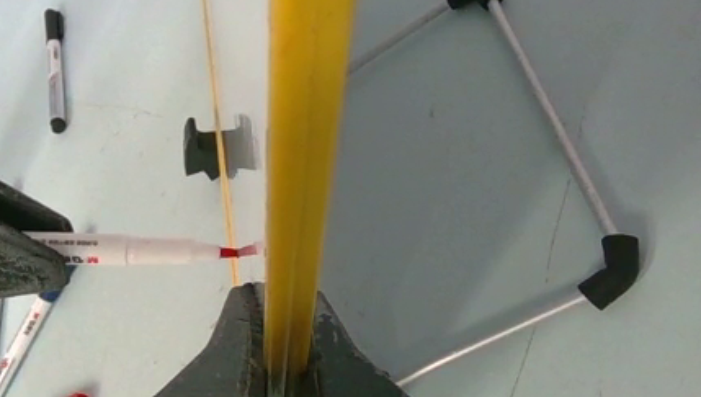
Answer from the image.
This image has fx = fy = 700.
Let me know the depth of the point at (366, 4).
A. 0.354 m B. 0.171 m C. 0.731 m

A. 0.354 m

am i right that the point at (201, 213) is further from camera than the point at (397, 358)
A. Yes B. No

A. Yes

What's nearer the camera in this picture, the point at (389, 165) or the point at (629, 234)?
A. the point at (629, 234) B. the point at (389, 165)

A. the point at (629, 234)

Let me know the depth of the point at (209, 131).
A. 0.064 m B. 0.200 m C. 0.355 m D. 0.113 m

C. 0.355 m

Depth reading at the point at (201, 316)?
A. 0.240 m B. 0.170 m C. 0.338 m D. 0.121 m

C. 0.338 m

